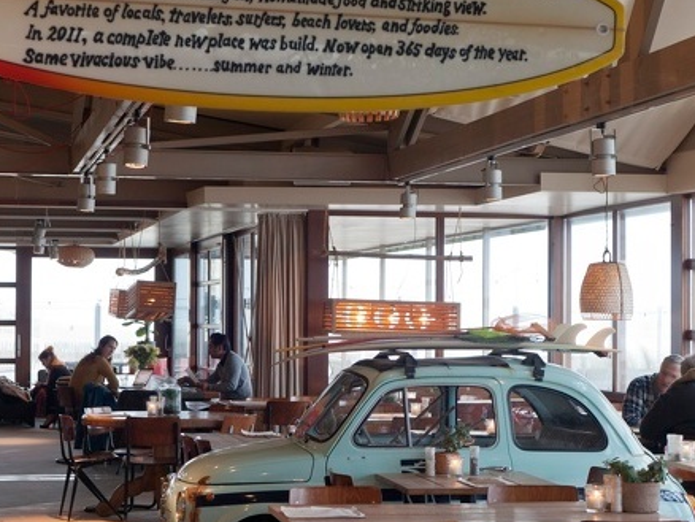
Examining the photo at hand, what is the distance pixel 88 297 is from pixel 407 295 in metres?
13.8

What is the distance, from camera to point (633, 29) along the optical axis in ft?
24.4

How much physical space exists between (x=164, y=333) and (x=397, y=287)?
8.72 metres

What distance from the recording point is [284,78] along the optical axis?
3467 millimetres

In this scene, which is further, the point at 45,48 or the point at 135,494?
the point at 135,494

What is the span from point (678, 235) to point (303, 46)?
10.3m

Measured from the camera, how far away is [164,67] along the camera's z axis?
3.36m

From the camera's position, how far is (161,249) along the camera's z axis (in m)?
22.5

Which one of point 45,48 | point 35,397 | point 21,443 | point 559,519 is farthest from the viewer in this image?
point 35,397

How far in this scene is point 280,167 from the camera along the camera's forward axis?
12747mm

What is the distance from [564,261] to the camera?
51.9ft

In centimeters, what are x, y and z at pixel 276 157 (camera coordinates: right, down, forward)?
(-64, -94, 1275)

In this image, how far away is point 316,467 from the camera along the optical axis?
307 inches

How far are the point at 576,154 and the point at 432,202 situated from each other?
1.91 m

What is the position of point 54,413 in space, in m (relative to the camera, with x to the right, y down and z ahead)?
(-4.14, 2.15, 19.62)

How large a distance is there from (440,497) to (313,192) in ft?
23.7

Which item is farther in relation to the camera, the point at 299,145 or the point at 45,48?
the point at 299,145

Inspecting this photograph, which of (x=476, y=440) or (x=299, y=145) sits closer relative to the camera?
(x=476, y=440)

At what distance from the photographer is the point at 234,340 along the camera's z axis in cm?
1907

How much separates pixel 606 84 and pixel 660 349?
21.3ft

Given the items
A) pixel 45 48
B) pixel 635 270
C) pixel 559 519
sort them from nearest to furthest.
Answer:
pixel 45 48 < pixel 559 519 < pixel 635 270

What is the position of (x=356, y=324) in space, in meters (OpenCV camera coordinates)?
(0.09, 0.66, 14.52)

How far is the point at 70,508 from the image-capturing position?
1168 cm
